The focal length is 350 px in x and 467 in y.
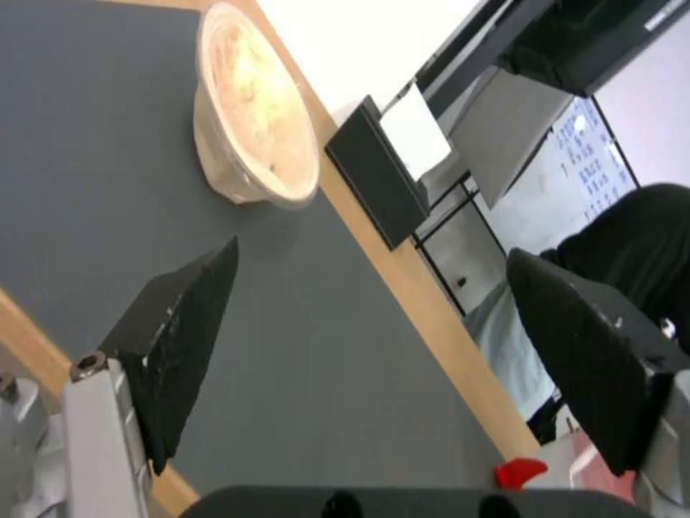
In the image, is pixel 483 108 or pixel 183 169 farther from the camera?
pixel 483 108

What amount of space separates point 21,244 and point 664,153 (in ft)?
10.85

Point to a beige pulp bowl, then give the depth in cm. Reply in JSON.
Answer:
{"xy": [251, 116], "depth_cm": 39.6}

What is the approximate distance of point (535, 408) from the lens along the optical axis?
1.24m

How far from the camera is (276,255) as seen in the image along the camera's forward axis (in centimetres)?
37.1

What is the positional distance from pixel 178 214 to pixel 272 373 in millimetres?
126

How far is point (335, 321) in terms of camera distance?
0.41m

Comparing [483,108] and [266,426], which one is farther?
[483,108]

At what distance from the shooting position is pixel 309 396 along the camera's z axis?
1.049 feet

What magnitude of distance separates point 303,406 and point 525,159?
1693mm

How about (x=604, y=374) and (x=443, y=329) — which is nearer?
(x=604, y=374)

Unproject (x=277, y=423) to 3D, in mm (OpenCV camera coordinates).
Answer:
(-53, 96, 278)

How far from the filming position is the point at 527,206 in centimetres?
270.3

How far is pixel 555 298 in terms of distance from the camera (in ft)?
0.33

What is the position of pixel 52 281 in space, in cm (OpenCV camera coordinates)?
(-16.2, 0.8, 19.3)

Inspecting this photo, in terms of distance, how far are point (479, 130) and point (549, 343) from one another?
2.02m

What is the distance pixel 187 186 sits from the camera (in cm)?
30.8

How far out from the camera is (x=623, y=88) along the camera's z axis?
2.40 m
